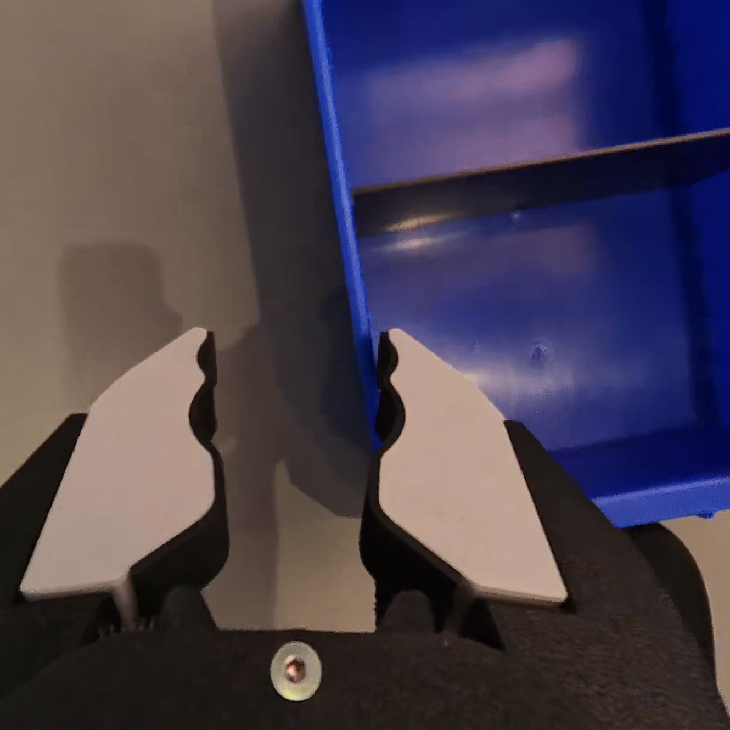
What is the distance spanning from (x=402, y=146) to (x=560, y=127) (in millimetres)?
83

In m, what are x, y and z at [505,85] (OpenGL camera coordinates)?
(0.069, 0.145, -0.241)

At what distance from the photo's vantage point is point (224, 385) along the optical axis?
224mm

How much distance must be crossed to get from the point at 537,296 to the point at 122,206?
0.221 metres

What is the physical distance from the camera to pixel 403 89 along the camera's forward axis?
0.232 meters

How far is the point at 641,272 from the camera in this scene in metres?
0.256

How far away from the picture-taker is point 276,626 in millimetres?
234

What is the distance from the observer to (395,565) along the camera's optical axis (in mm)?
73

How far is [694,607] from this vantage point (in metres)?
0.249

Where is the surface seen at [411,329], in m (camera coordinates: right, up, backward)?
(0.021, 0.019, -0.238)

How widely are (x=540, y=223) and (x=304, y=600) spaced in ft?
0.772

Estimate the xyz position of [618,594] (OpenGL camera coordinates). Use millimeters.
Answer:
(34, -32, -68)

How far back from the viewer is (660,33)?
252 millimetres

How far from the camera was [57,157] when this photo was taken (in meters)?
0.205

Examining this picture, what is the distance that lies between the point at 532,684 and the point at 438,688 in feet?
0.035

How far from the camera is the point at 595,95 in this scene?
0.248 m
